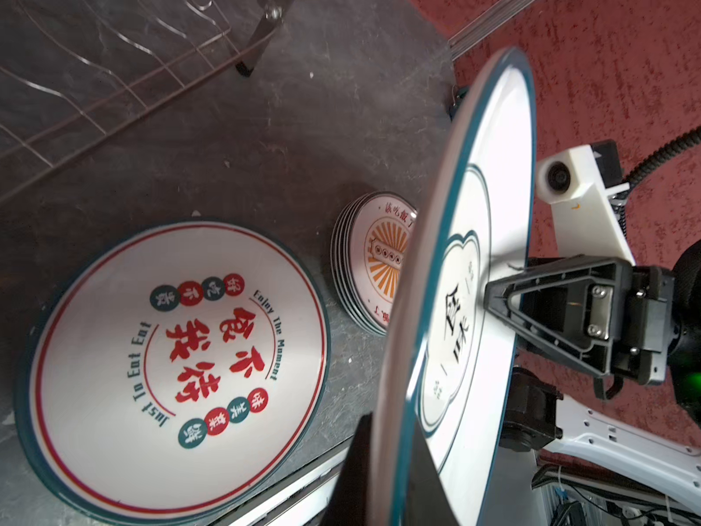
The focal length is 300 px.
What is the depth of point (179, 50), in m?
0.276
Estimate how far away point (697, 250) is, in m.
0.204
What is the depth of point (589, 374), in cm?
17.2
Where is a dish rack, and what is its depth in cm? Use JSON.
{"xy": [76, 66], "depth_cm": 22.0}
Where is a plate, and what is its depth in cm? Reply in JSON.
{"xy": [169, 386], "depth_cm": 21.0}
